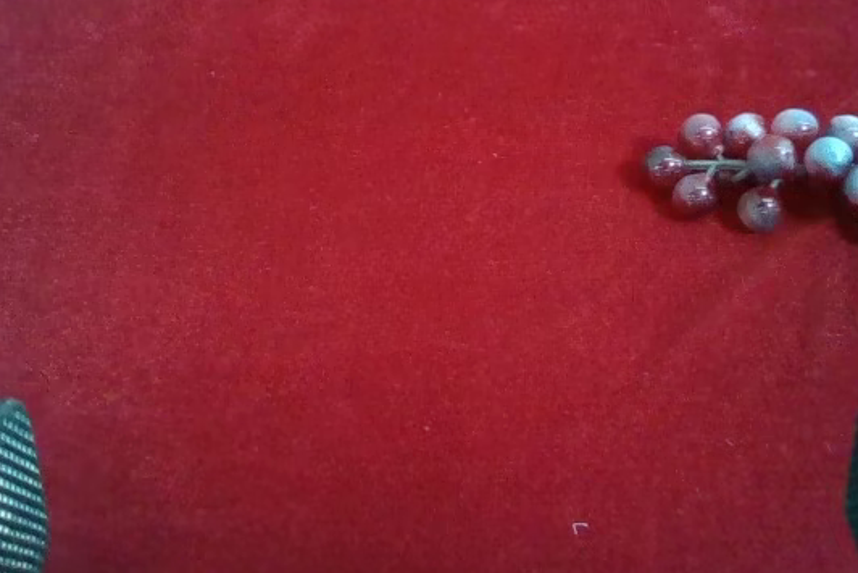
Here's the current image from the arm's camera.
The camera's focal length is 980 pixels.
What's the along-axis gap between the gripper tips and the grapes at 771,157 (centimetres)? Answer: Moving straight along its axis, the tool tip reaches the level of the grapes at 771,157 after 28.1 centimetres.
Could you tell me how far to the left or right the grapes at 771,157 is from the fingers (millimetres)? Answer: The lateral shift required before the jaws line up with the grapes at 771,157 is 144 millimetres right.
